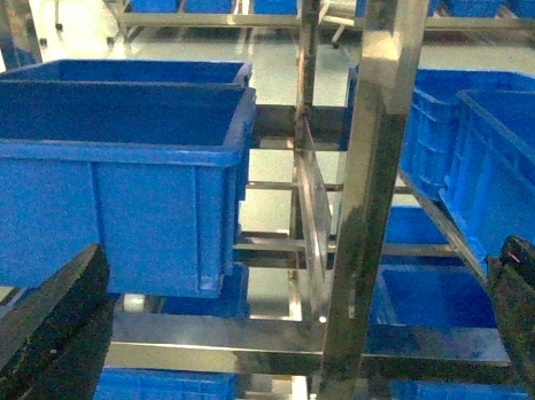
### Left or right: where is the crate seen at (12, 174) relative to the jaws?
I'm going with left.

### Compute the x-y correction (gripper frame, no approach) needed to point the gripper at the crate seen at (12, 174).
It's 24.9 cm left and 17.4 cm down.

